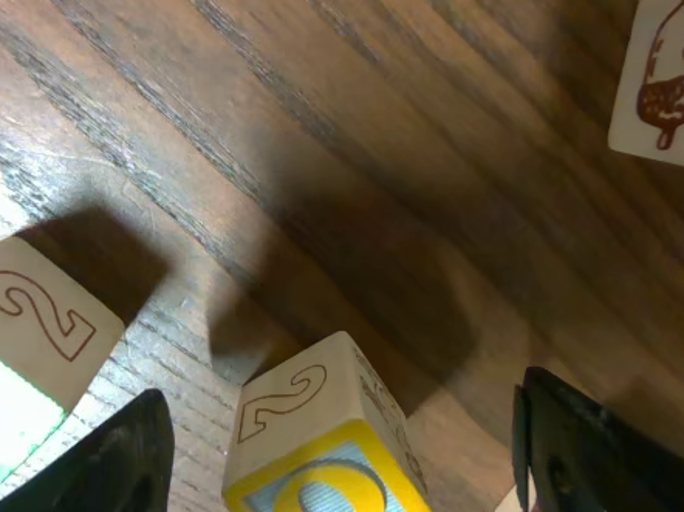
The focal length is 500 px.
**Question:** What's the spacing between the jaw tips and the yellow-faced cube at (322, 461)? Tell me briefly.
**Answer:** 1.2cm from the fingertips.

